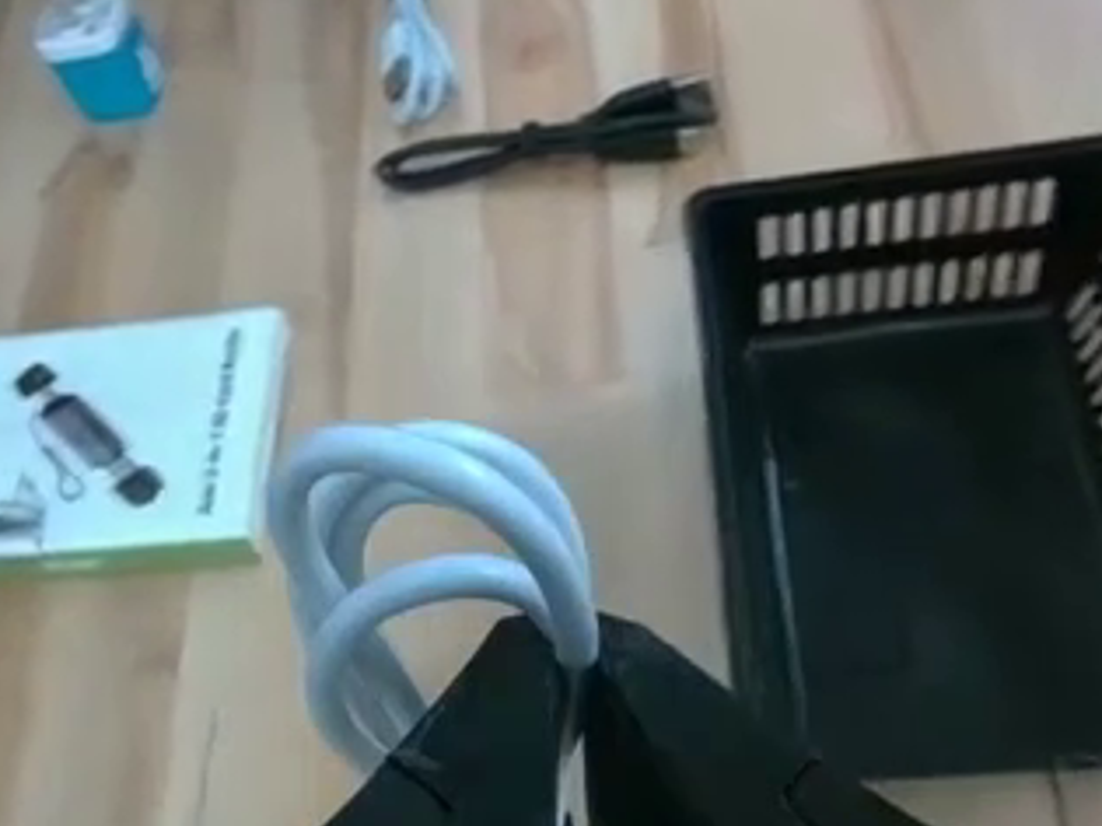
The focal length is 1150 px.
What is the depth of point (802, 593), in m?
0.294
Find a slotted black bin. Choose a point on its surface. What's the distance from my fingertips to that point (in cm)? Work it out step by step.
Where the fingertips would meet: at (593, 675), depth ~ 10.9 cm
Slotted black bin: at (995, 470), depth ~ 29.8 cm
Ahead = object depth - fingertip depth = 29.8 - 10.9 = 18.9 cm
Right of the fingertips ~ 12.4 cm
Down from the fingertips ~ -2.1 cm
Straight-line distance = sqrt(ahead**2 + right**2 + down**2) = sqrt(18.9**2 + 12.4**2 + (-2.1)**2) = 22.7 cm
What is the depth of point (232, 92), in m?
0.439
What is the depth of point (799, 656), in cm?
28.5
